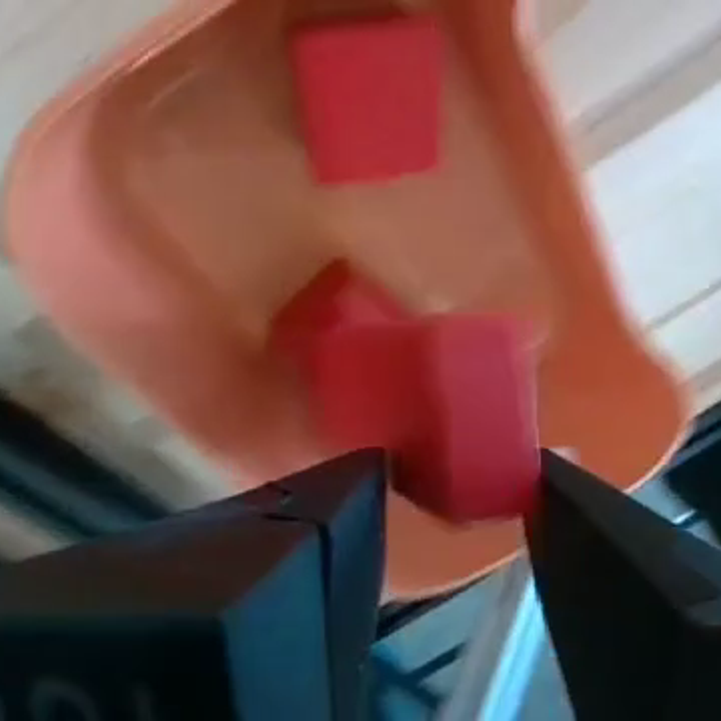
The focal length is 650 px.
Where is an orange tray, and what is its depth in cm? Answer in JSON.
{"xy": [177, 227], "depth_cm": 17.2}
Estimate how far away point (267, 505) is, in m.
0.072
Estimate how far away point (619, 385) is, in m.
0.190
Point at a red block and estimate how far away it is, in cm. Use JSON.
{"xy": [369, 61], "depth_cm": 14.4}
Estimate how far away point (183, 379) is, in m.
0.163
